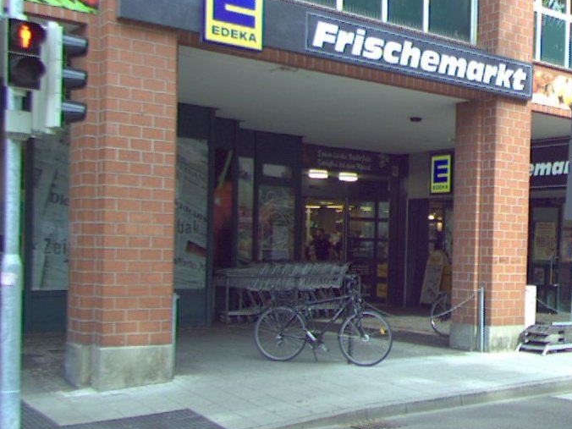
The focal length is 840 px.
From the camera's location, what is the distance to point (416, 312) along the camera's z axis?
670 inches

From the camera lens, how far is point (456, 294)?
41.1 ft

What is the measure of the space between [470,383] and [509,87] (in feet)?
15.7

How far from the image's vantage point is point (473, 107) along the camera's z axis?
12.3 metres

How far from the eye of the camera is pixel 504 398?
8.91 metres

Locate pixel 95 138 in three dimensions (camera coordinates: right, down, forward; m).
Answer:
(-1.95, -0.75, 9.38)

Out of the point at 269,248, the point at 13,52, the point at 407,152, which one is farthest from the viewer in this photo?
the point at 407,152

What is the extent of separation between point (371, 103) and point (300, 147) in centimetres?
413

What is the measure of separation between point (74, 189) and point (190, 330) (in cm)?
436

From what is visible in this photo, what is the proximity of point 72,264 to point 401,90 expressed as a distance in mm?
5274

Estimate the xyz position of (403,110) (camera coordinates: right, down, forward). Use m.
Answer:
(1.97, -1.68, 14.01)

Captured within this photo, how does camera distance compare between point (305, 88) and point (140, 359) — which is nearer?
point (140, 359)

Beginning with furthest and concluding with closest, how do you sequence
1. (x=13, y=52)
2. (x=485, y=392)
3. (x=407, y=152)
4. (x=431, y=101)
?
(x=407, y=152) > (x=431, y=101) > (x=485, y=392) > (x=13, y=52)

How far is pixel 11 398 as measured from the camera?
8686 mm

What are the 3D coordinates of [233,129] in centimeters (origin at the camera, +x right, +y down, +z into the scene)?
(-88, -145, 1565)

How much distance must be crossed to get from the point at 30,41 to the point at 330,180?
13.5m

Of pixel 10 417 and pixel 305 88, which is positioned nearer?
pixel 10 417

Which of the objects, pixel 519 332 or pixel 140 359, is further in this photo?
pixel 519 332

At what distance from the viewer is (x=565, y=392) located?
9.22 meters

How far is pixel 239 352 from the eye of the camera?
11.2m

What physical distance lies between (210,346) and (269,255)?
5.49 metres

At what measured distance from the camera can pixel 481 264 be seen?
12208 mm

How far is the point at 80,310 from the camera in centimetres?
933
